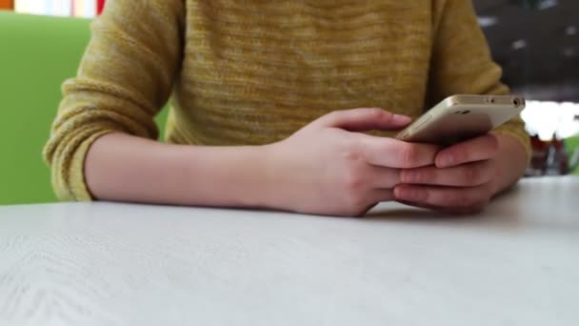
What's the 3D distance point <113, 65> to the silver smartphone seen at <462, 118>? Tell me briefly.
43.0 centimeters or so.
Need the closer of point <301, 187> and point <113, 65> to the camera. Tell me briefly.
Looks like point <301, 187>.
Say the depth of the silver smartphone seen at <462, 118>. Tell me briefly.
Maybe 66.6 centimeters.
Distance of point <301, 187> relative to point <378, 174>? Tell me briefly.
roughly 7.5 centimeters
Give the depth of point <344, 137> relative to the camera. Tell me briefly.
75.9 centimeters.
